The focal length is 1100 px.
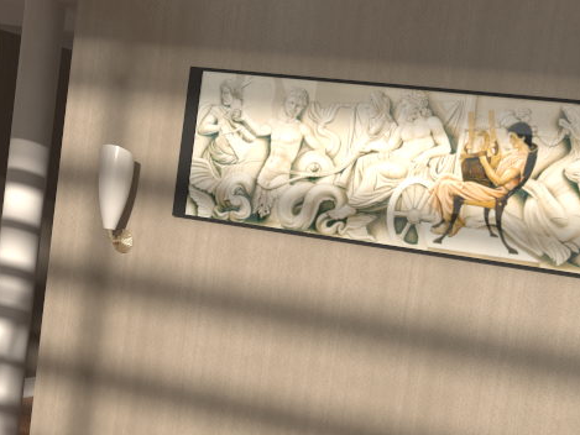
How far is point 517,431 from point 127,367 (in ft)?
4.35

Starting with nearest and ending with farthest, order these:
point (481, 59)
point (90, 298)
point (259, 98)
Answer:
point (481, 59)
point (259, 98)
point (90, 298)

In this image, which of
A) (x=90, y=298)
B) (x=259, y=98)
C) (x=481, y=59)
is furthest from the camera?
(x=90, y=298)

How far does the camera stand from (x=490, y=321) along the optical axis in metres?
3.19

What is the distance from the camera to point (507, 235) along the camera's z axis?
3170mm

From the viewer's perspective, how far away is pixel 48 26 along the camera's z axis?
17.8ft

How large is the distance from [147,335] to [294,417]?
0.59 metres

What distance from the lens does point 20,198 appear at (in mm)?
5446

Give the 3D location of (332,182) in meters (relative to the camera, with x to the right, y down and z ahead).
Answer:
(0.13, -0.11, 3.39)

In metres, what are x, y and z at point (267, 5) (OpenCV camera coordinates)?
(-0.07, -0.67, 3.51)

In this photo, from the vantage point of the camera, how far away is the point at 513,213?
3.16 metres

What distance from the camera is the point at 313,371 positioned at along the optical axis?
11.2 feet

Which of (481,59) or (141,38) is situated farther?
(141,38)

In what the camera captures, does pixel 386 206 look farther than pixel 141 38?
No

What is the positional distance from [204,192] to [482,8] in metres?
1.04

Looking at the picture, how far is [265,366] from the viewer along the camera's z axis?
348cm

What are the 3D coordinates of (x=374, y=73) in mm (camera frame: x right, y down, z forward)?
(254, -434, 3365)

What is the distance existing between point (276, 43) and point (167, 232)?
712 millimetres

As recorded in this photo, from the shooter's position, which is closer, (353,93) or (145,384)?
(353,93)

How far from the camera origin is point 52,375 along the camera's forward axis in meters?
3.81

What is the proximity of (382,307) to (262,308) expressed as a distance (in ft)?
1.32

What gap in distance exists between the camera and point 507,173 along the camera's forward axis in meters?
3.18

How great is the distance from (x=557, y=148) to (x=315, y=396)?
1046 mm
